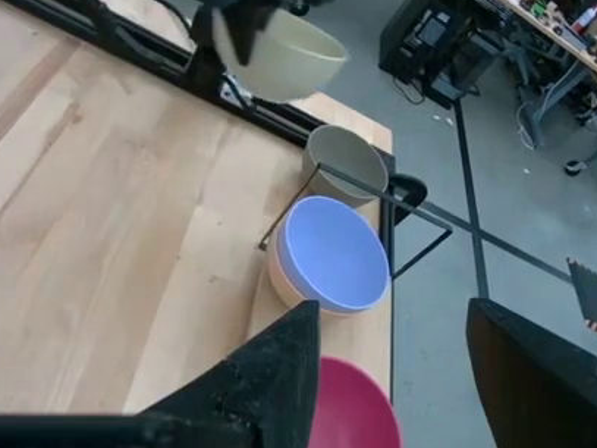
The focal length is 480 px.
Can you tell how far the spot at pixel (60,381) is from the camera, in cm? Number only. 48.1
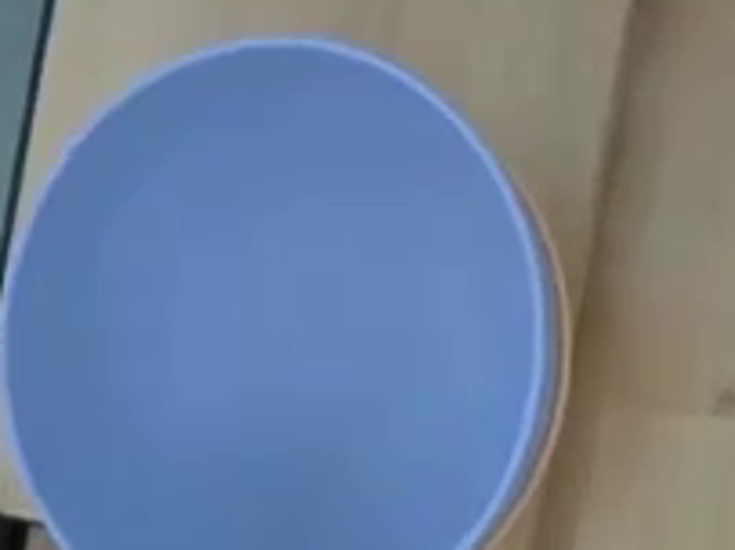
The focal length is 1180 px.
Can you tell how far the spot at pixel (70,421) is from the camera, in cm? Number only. 32.3
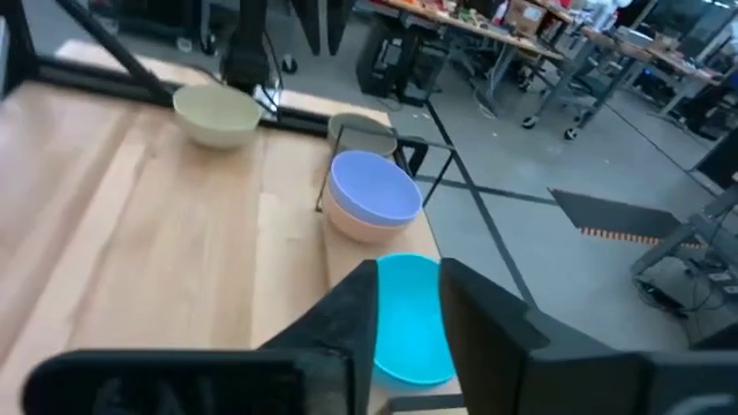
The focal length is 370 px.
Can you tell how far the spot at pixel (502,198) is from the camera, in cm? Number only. 258.1
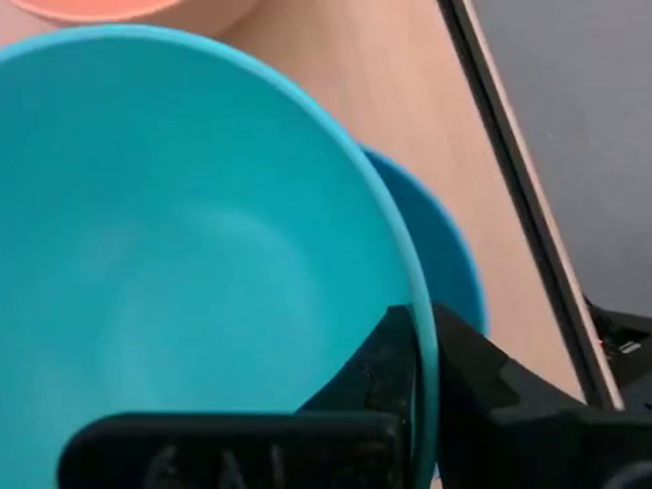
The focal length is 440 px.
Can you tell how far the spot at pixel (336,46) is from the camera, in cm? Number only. 23.2
